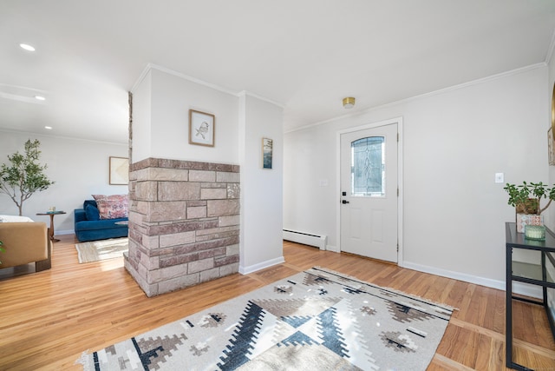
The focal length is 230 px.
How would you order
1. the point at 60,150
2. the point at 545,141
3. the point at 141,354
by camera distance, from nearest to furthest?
the point at 141,354 < the point at 545,141 < the point at 60,150

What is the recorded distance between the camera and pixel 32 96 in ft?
10.5

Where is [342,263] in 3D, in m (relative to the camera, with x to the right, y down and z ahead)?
(0.96, 1.14, 3.40)

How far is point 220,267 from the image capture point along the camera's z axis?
2.83 m

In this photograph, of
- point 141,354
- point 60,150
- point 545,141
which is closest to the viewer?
point 141,354

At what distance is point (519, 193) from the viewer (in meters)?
1.79

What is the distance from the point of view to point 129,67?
95.6 inches

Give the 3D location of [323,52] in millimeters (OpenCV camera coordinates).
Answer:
(424, -1236, 2168)

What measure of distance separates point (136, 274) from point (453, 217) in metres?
3.80

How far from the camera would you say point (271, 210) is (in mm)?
3289

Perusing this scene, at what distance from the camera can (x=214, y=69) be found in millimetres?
2492

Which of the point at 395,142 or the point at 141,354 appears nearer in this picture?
the point at 141,354

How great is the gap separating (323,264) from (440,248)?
4.88 feet

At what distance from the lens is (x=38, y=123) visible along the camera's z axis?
4480 mm

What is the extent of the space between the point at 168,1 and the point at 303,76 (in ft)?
4.84

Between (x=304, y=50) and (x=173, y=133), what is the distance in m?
1.58

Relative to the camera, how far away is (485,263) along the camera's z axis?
103 inches

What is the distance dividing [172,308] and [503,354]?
2.52 metres

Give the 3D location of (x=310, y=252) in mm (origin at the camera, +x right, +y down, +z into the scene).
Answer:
(573, 1147, 3996)

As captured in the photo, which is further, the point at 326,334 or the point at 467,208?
the point at 467,208

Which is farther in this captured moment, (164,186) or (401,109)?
(401,109)

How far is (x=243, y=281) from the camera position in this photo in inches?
107

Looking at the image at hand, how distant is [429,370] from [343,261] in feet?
6.95
